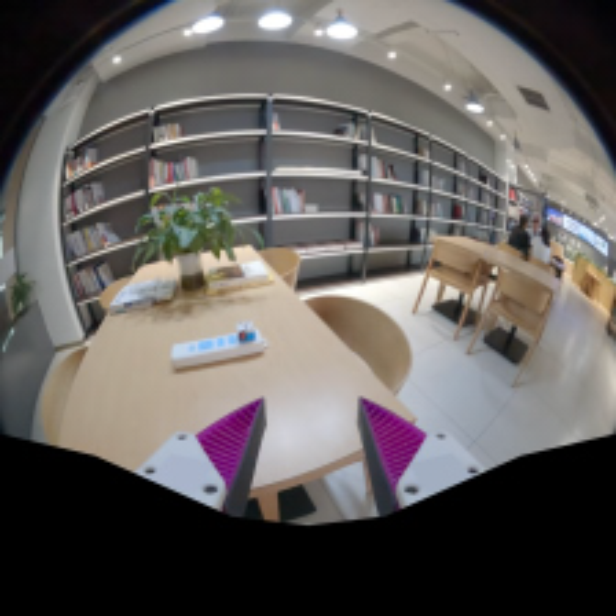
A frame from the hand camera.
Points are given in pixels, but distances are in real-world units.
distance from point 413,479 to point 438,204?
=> Approximately 365.4 centimeters.
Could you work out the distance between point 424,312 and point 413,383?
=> Approximately 101.5 centimeters.
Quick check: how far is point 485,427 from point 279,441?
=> Approximately 129.5 centimeters.
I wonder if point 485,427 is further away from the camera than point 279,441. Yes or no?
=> Yes.
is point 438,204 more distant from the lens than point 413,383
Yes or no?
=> Yes.
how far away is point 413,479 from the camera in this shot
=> Approximately 6.6 centimeters.
